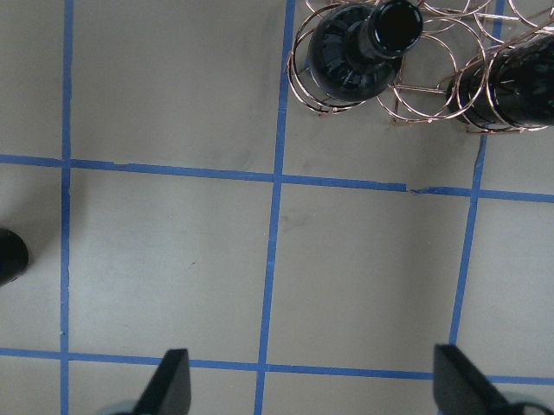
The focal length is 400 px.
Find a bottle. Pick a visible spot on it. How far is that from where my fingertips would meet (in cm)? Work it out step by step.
Where the fingertips would meet: pixel (308, 355), depth ~ 16.0 cm
Bottle: pixel (358, 43), depth ~ 23.8 cm
Ahead = object depth - fingertip depth = 23.8 - 16.0 = 7.8 cm
Right of the fingertips ~ 3.5 cm
Down from the fingertips ~ -15.6 cm
Straight-line distance = sqrt(ahead**2 + right**2 + down**2) = sqrt(7.8**2 + 3.5**2 + (-15.6)**2) = 17.8 cm
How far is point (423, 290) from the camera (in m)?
0.493
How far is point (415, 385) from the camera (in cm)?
51.1
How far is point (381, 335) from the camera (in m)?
0.500
